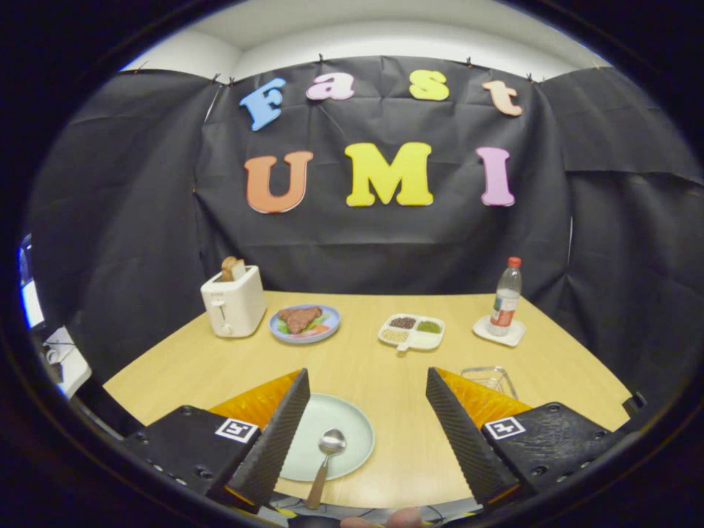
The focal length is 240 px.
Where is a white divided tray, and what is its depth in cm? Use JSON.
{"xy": [420, 339], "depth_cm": 51.6}
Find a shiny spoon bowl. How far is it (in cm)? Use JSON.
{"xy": [332, 442], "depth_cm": 23.5}
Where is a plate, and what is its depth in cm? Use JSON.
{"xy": [328, 413], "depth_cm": 29.1}
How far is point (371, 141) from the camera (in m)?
0.812
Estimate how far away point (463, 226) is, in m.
0.884
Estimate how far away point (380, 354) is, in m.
0.487
